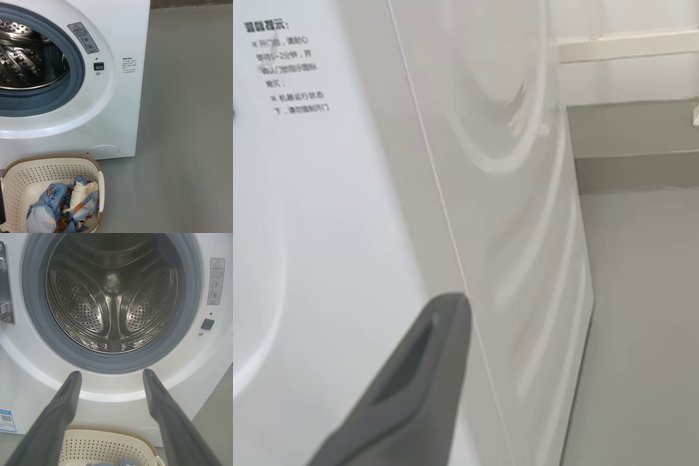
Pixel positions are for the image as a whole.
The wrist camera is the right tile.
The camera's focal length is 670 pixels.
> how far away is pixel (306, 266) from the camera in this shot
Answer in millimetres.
393 millimetres
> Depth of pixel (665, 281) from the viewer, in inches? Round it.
35 inches
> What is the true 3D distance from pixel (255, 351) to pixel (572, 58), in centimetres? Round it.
82 centimetres
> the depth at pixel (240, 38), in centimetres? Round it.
32 centimetres
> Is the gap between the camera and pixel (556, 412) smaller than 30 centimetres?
no
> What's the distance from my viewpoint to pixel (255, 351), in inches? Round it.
18 inches
